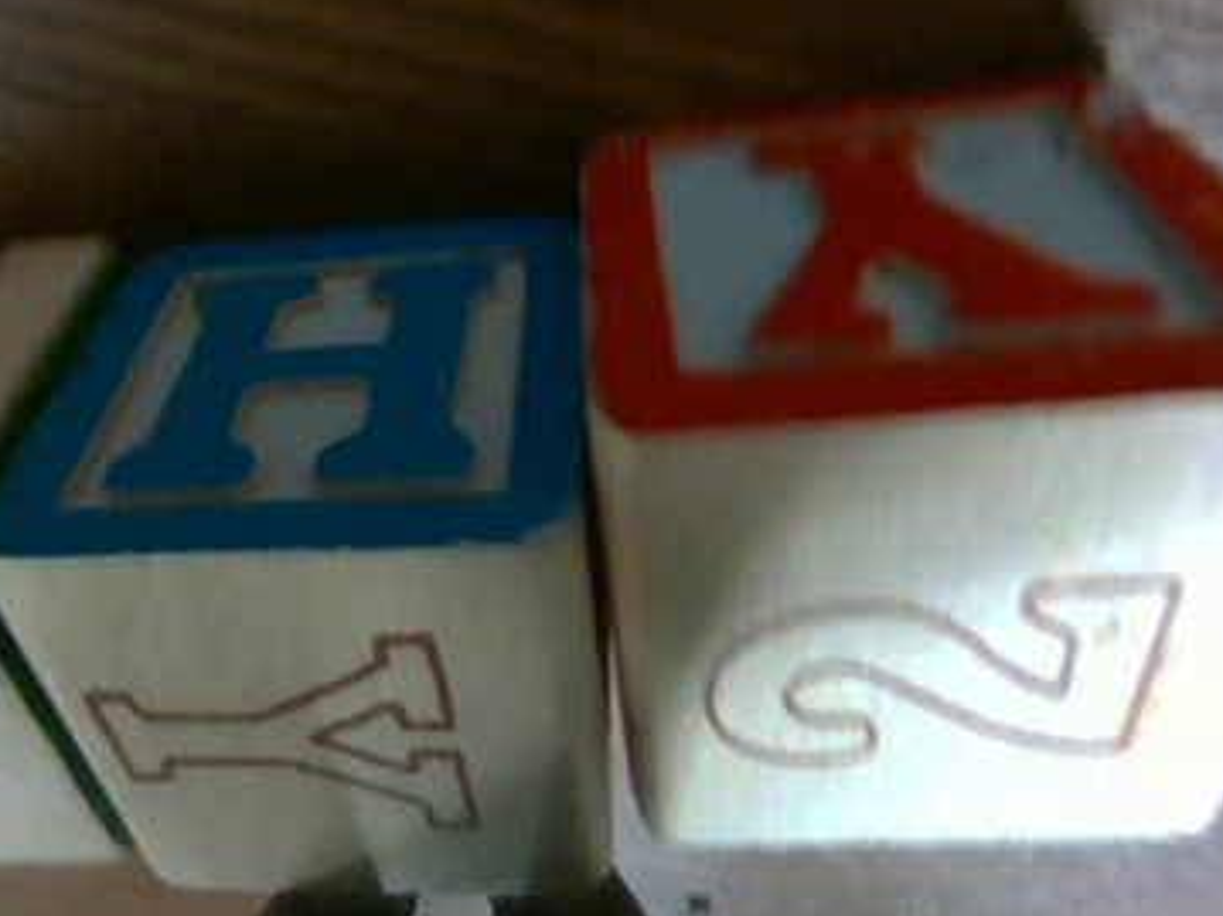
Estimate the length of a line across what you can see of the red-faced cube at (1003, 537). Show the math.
Real size ≈ 4.0 cm
Edges: (984, 97), (1016, 839)
Size in pixels = √((1016 - 984)² + (839 - 97)²) = 743 px
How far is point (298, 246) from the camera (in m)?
0.07
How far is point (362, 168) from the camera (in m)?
0.07
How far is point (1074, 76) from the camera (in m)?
0.06
